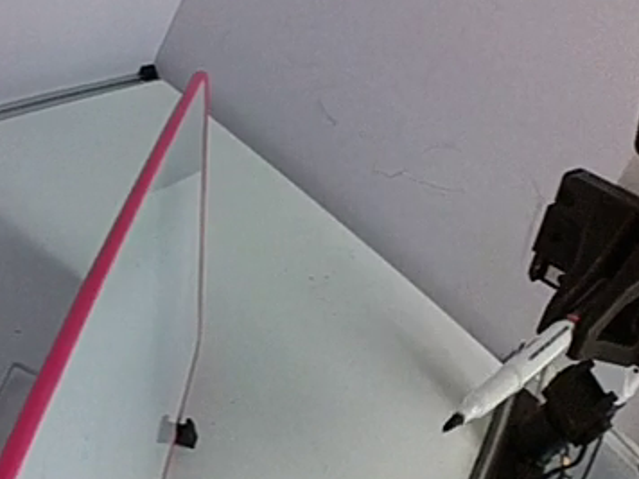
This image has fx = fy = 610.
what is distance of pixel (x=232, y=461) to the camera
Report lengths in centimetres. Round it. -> 52
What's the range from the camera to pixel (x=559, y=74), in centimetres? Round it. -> 74
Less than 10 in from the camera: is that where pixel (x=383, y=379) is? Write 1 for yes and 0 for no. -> 0
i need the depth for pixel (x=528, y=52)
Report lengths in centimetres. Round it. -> 75
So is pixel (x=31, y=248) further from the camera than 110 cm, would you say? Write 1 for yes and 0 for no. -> 0
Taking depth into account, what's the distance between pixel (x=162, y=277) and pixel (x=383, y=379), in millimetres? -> 424
